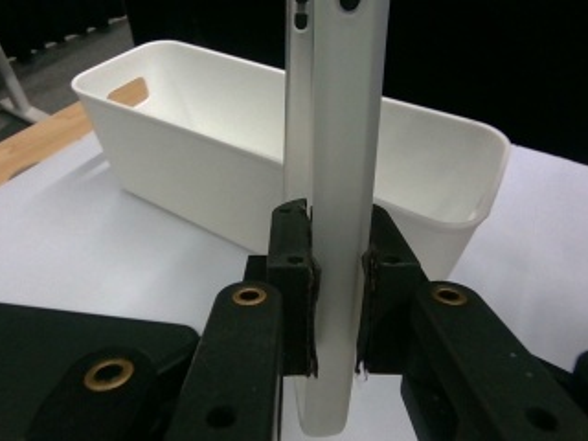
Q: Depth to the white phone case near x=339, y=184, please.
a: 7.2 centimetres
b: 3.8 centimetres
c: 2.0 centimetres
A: a
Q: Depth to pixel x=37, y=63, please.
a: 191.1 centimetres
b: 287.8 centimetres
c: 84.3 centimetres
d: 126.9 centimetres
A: a
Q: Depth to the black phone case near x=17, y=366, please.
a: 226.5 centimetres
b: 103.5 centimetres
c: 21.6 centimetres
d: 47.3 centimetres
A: c
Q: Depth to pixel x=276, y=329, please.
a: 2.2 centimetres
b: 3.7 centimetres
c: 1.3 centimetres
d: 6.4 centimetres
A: d
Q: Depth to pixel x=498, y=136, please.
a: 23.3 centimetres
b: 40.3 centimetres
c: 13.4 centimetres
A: a
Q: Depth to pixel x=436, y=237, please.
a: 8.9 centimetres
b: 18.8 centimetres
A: b
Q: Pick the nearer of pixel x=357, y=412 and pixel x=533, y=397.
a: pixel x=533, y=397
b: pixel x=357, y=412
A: a
